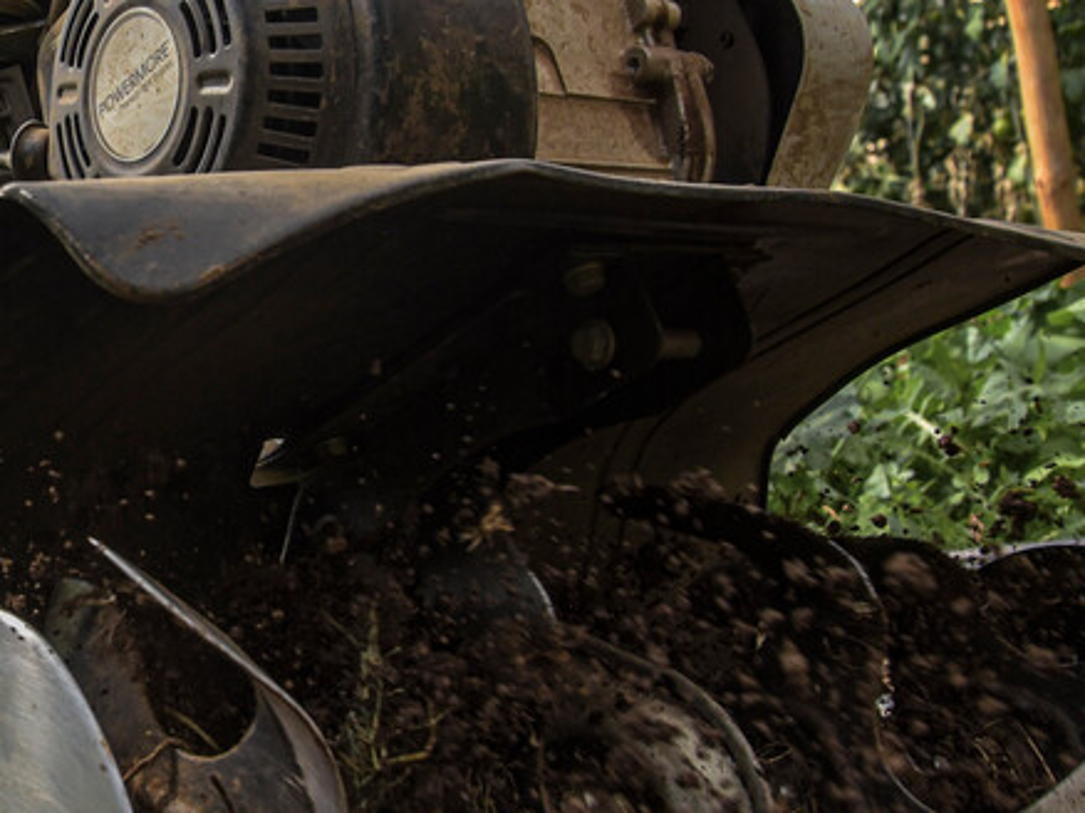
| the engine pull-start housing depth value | 1.39 m |
